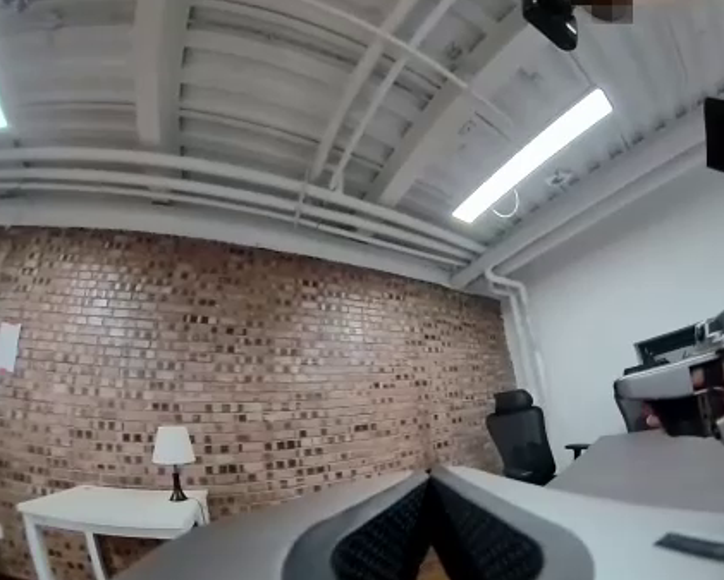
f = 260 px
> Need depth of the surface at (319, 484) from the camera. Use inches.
52.4 inches.
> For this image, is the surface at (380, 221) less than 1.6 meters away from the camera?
No.
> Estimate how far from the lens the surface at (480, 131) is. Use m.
1.638 meters.
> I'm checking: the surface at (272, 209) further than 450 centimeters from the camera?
No.
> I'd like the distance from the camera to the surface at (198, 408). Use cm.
130.4 centimeters.
